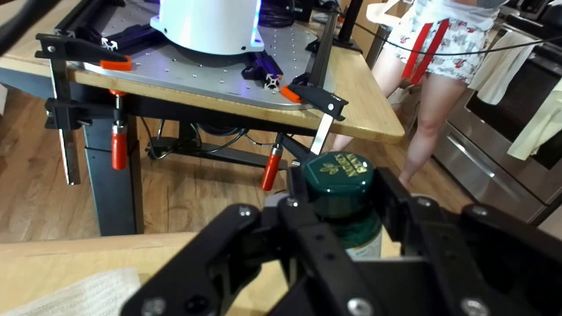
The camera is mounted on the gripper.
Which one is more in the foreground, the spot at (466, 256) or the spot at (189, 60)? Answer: Comparing the spot at (466, 256) with the spot at (189, 60), the nearer to the camera is the spot at (466, 256).
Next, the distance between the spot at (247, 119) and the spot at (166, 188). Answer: Measured point to point, the spot at (247, 119) and the spot at (166, 188) are 114.0 cm apart.
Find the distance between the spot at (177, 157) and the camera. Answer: Looking through the camera, the spot at (177, 157) is about 171.1 cm away.
